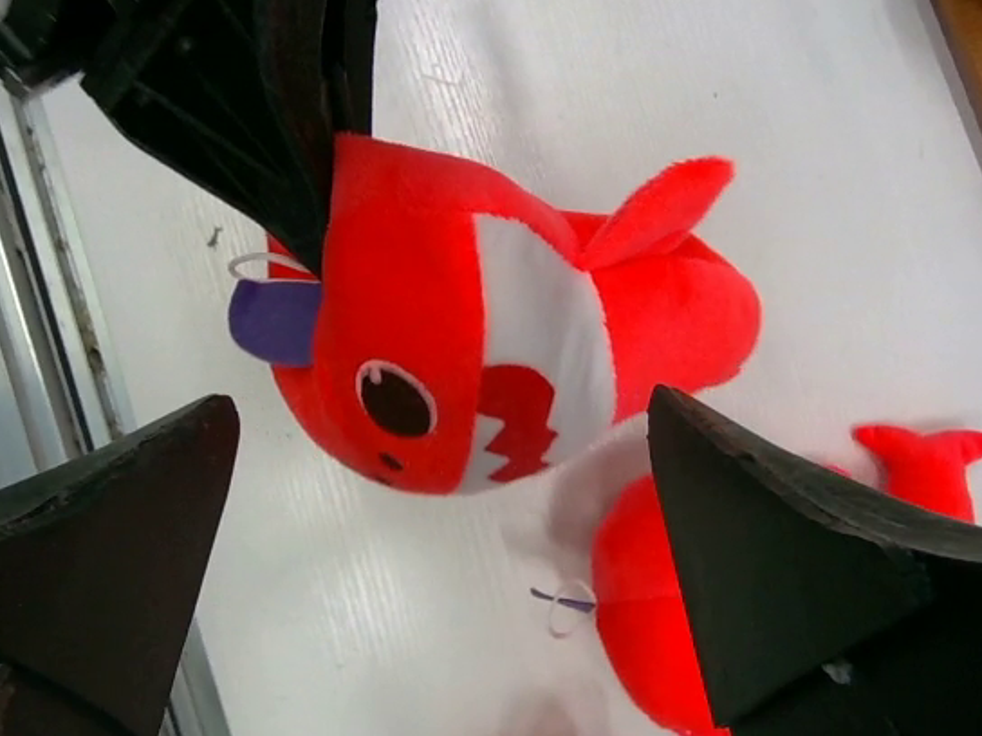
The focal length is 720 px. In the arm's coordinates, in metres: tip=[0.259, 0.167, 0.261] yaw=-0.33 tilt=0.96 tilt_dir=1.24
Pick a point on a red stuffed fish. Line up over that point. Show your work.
Red stuffed fish: at (481, 329)
Where the gripper would land: (446, 402)
Offset right in the picture ≈ 0.008 m
Offset up in the picture ≈ 0.019 m
Picture right, in the arm's axes = (cos(yaw), sin(yaw)) = (cos(-0.33), sin(-0.33)) = (0.946, -0.324)
Picture up, in the arm's axes = (-sin(yaw), cos(yaw)) = (0.324, 0.946)
Move = offset right · picture right + offset up · picture up = 0.008 · (0.946, -0.324) + 0.019 · (0.324, 0.946) = (0.014, 0.015) m
Goal = tip + move = (0.259, 0.167) + (0.014, 0.015) = (0.273, 0.182) m
Distance to move = √(0.014² + 0.015²) = 0.021 m
Already lined up (within 0.02 m)? 0.021 ≥ 0.02, so no
